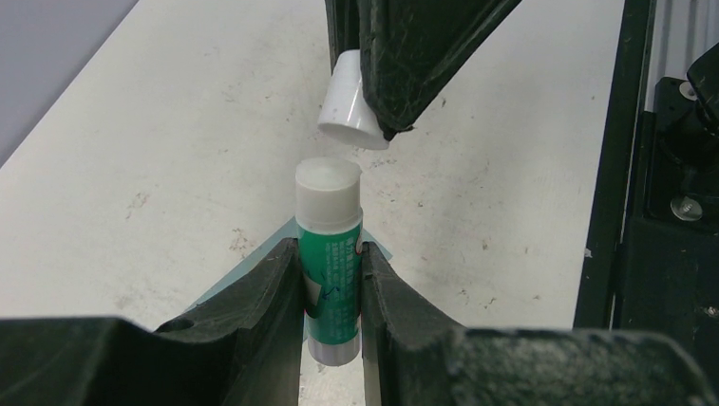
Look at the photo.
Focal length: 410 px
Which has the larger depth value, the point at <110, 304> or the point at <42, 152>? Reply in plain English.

The point at <42, 152> lies farther out.

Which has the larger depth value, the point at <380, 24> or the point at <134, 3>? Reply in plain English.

The point at <134, 3> lies farther out.

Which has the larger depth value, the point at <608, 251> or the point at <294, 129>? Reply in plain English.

The point at <294, 129> lies farther out.

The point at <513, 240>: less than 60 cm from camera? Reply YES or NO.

YES.

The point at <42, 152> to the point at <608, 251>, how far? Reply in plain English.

~68.9 cm

